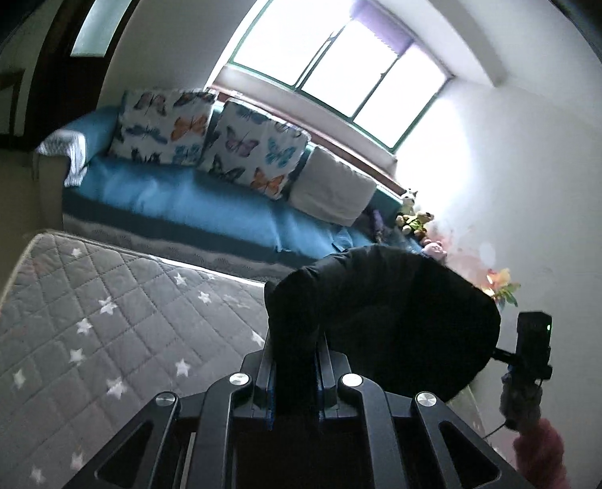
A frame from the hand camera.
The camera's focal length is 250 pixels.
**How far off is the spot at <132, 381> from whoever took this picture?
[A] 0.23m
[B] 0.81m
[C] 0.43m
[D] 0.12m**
[A]

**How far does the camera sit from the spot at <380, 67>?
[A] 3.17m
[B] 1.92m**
[B]

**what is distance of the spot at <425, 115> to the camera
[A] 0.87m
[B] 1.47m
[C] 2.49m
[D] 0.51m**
[C]

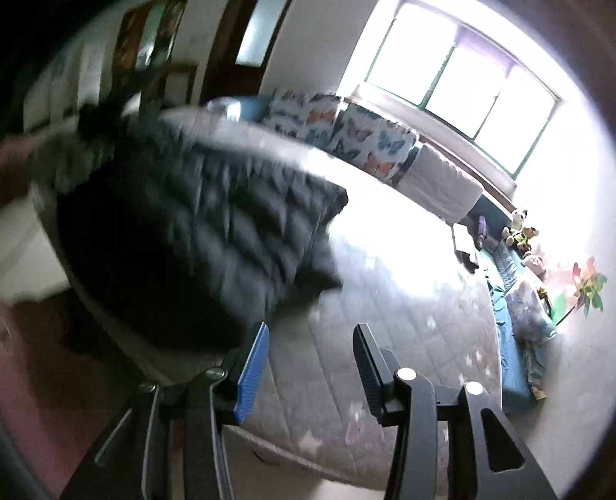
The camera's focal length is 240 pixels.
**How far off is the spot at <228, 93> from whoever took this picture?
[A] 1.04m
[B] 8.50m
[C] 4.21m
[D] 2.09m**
[D]

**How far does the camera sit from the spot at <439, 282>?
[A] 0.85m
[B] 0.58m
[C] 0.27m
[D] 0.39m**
[D]

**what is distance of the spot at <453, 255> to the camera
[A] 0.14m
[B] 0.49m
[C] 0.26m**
[B]

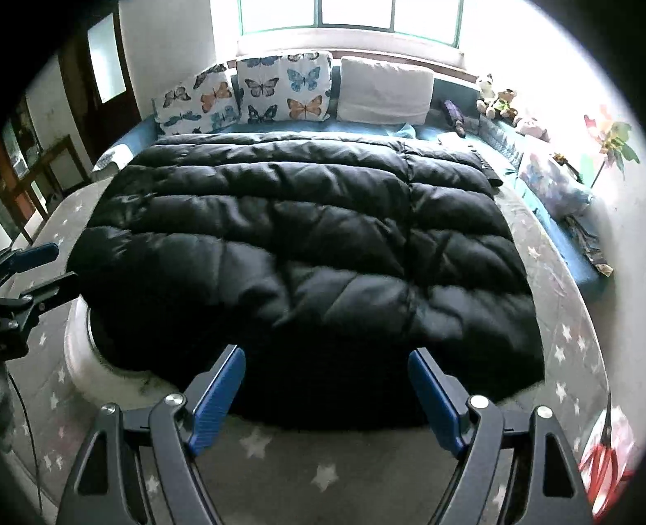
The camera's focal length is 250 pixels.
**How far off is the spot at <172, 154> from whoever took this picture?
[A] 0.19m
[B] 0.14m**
[A]

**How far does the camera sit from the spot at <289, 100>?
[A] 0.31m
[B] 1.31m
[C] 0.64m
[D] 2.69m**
[B]

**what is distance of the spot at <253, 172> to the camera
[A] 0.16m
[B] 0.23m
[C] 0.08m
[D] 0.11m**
[A]

